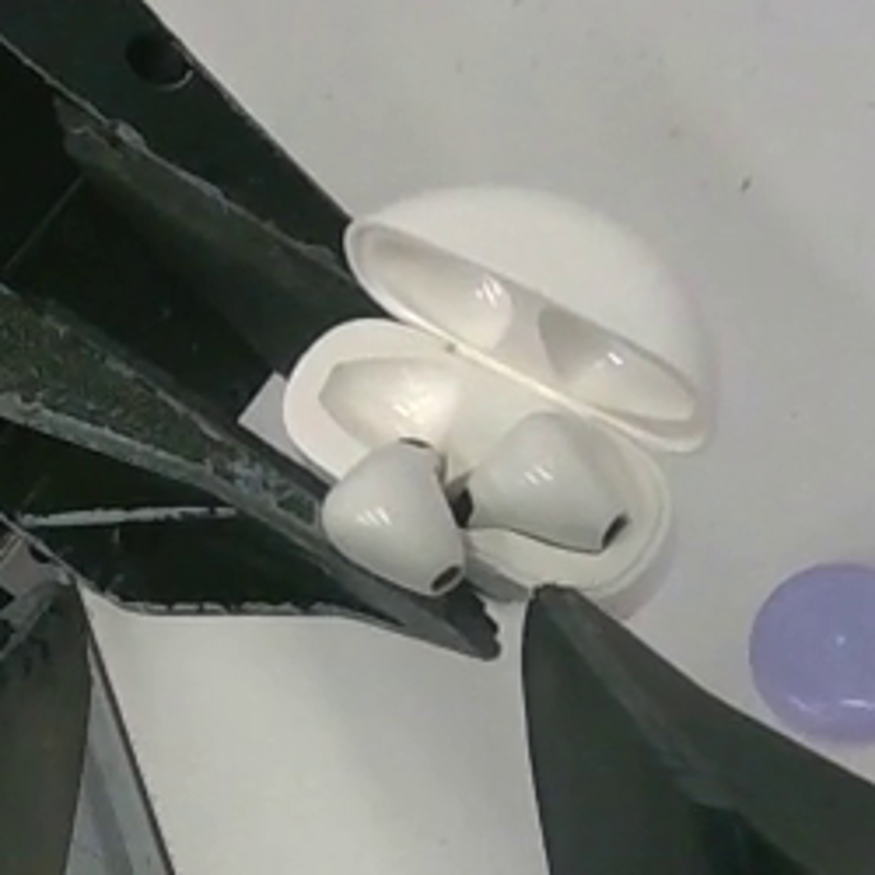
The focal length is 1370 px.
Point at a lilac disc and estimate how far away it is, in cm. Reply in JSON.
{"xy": [848, 649], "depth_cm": 35.9}
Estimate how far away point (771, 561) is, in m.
0.397
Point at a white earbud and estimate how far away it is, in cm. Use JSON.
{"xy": [390, 516], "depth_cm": 15.0}
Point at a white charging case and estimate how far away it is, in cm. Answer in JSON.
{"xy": [530, 306], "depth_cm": 14.5}
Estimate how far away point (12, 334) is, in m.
0.172
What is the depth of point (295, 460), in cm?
16.8
